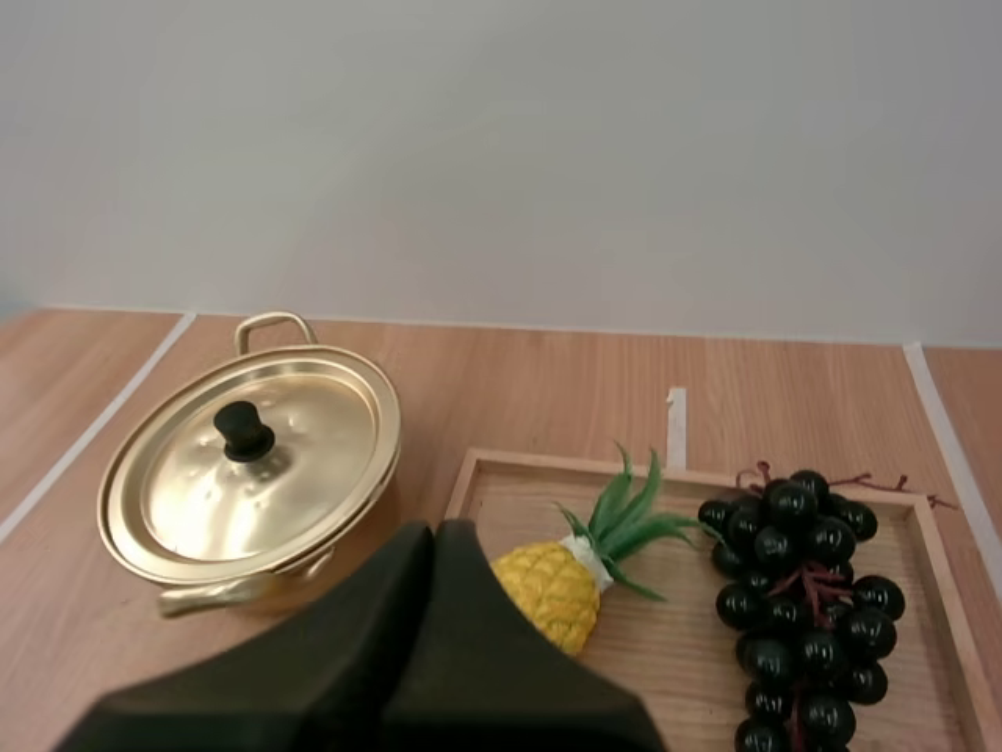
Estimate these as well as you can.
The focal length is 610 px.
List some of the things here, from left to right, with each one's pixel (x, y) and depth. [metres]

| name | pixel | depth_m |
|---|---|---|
| gold metal pot | [266, 480] | 0.323 |
| yellow toy pineapple | [558, 586] | 0.271 |
| wooden tray | [677, 654] | 0.298 |
| black grape bunch | [813, 639] | 0.252 |

